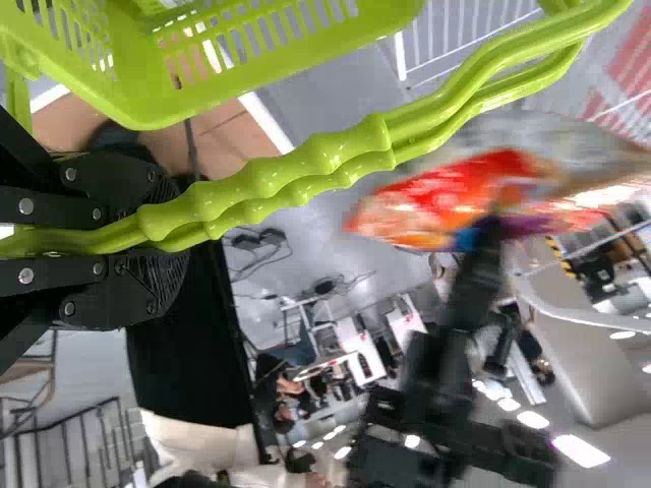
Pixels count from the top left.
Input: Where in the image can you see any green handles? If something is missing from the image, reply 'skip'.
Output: column 274, row 188
